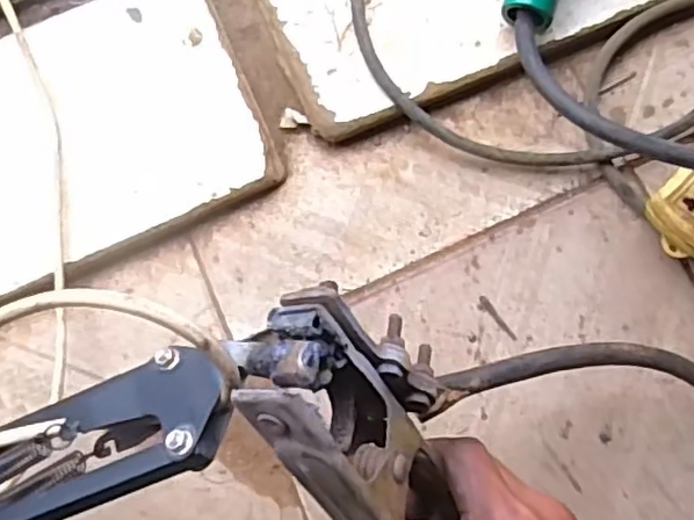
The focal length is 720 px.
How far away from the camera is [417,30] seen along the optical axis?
0.513 metres

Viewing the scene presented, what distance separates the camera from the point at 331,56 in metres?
0.510

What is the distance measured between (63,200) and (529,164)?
0.328m

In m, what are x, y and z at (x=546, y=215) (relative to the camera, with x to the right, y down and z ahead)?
(0.141, -0.033, 0.501)

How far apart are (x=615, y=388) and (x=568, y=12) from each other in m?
0.268

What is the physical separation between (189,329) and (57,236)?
0.302m

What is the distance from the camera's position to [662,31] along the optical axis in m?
0.517

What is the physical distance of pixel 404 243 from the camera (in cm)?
50.4

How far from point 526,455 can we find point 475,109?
241 millimetres

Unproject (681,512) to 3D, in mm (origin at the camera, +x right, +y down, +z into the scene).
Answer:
(217, 160, 474)

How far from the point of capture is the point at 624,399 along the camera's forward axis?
481 mm

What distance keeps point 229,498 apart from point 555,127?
340 mm

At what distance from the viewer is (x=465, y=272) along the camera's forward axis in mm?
497

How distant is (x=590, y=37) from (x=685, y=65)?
0.075 metres

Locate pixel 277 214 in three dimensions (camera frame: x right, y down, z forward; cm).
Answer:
(-4.8, -3.5, 51.3)

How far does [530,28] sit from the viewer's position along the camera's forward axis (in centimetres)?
47.4

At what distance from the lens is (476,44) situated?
507 millimetres

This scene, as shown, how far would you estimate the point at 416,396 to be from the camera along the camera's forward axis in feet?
1.012
